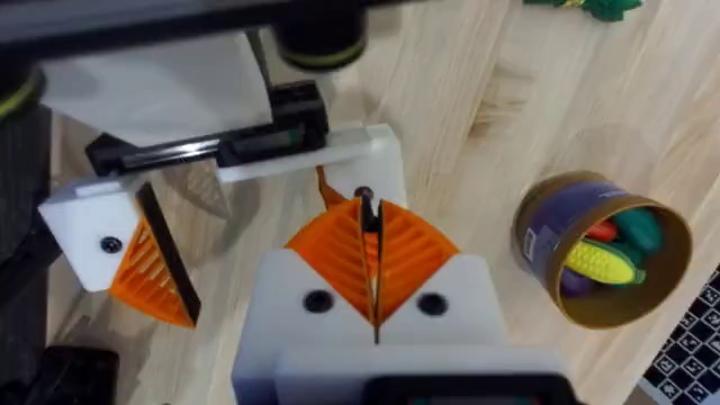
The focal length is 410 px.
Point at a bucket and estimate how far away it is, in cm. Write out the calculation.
Location: (570, 201)
Endpoints: (565, 313), (625, 192)
Span in the image = sqrt((625 - 565)^2 + (313 - 192)^2) = 135 px
Physical span: about 13.4 cm
Distance = focal length * physical span / span in the image = 410 * 13.4 / 135 = 40.7 cm
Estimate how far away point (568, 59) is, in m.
0.396
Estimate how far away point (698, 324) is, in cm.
130.9
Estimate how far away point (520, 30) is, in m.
0.376
